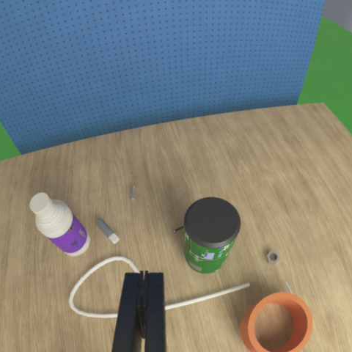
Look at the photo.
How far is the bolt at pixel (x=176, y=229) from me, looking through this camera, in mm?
roughly 389 mm
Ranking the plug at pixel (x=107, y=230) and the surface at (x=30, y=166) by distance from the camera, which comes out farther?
the surface at (x=30, y=166)
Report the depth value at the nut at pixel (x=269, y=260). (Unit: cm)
roughly 34.2 cm
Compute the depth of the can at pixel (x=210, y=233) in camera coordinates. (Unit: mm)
roughly 259 mm
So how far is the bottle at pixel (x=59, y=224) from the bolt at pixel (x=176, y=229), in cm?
roughly 18.5 cm
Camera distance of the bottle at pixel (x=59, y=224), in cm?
roughly 29.9 cm
